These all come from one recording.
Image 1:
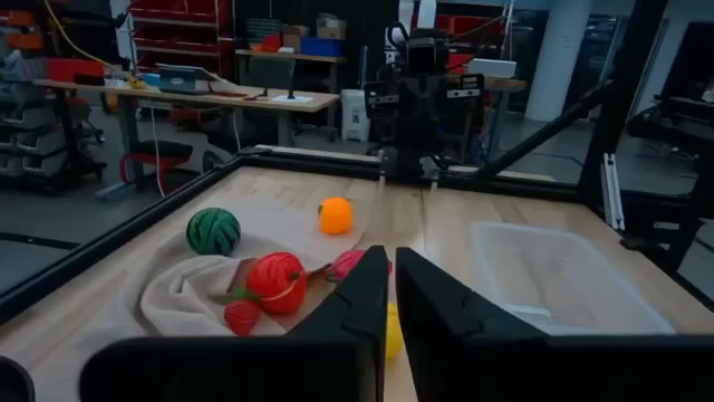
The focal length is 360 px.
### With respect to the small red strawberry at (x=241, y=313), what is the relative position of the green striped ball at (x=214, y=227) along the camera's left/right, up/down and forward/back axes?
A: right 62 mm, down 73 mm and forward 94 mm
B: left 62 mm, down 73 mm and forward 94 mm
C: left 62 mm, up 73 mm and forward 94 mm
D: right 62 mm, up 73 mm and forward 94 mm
C: left 62 mm, up 73 mm and forward 94 mm

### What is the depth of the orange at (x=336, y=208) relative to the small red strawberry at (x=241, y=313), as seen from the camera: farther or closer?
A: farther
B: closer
A: farther

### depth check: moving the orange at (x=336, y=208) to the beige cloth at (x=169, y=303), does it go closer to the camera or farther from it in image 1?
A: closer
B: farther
A: closer

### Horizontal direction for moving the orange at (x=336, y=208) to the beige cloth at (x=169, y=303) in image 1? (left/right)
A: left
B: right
A: left

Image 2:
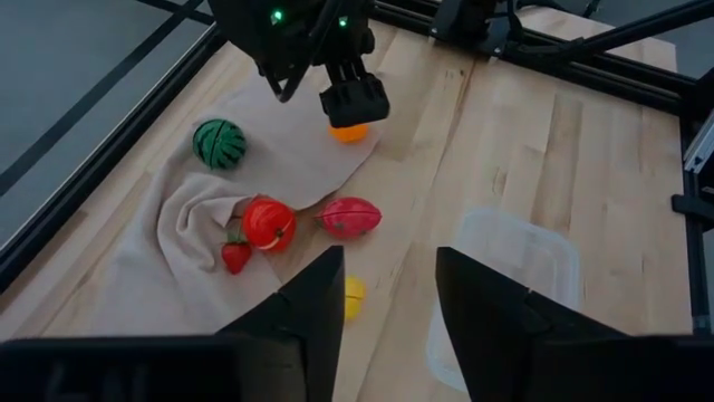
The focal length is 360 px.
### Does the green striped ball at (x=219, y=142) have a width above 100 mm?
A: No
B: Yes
A: No

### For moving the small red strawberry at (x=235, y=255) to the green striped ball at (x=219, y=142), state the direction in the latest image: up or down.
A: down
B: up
B: up

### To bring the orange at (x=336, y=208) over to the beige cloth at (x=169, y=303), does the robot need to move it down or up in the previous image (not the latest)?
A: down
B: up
A: down

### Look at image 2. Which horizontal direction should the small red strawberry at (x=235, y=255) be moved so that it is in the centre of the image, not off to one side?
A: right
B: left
A: right

